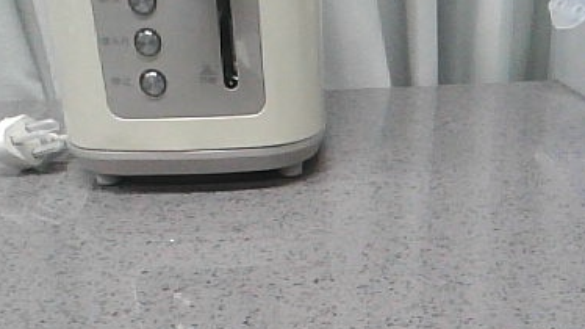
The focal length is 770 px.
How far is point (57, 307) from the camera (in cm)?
31.5
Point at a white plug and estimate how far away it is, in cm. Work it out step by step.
Pixel: (21, 140)
Endpoints: (23, 114), (27, 169)
Size in the image = sqrt((27 - 23)**2 + (169 - 114)**2) = 55 px
Real size ~ 3.3 cm
Distance from the camera = focal length * real size / size in the image = 770 * 3.3 / 55 = 46.2 cm
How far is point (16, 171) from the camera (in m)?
0.474
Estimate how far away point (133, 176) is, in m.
0.453
